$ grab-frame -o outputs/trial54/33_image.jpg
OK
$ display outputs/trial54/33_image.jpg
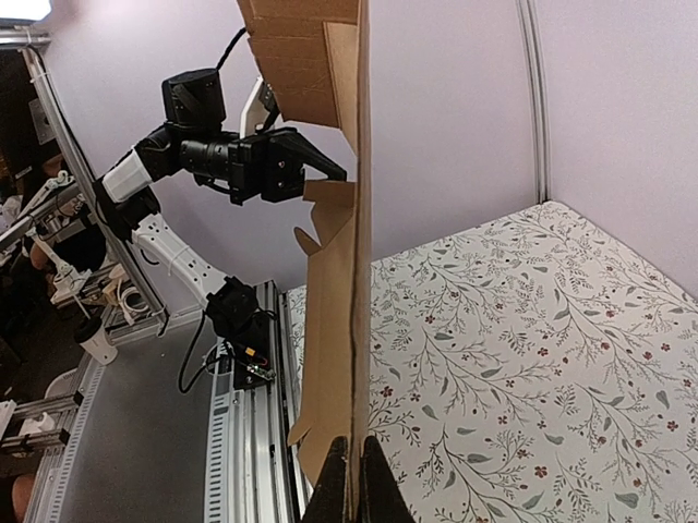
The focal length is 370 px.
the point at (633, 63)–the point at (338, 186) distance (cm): 57.8
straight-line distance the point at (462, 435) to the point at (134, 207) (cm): 62.8
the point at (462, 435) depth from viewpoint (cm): 44.1
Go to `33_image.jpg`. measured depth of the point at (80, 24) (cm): 48.8
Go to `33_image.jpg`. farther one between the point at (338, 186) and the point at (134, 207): point at (134, 207)
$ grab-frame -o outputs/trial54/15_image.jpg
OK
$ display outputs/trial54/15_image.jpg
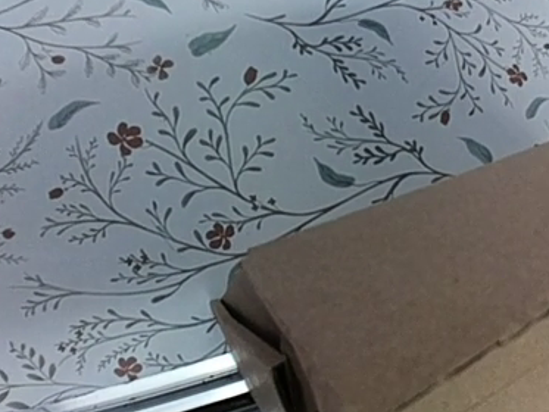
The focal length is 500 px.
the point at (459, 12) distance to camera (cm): 32.9
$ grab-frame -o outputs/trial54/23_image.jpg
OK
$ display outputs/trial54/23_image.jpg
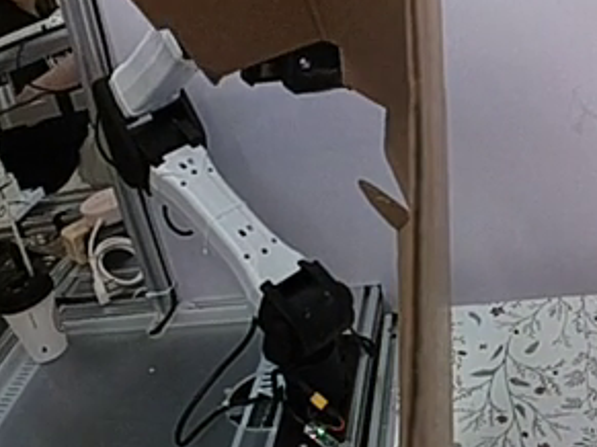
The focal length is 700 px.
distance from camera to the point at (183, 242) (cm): 93.0
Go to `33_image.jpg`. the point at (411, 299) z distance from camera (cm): 69.8
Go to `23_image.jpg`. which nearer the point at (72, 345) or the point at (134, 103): point at (134, 103)
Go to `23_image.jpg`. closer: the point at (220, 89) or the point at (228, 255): point at (228, 255)
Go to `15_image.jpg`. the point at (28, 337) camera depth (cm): 25.7
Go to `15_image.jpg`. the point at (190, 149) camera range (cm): 28.3
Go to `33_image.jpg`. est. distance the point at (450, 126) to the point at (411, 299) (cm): 38.8
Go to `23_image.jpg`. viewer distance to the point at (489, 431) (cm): 63.3
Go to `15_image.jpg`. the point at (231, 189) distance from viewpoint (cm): 28.7
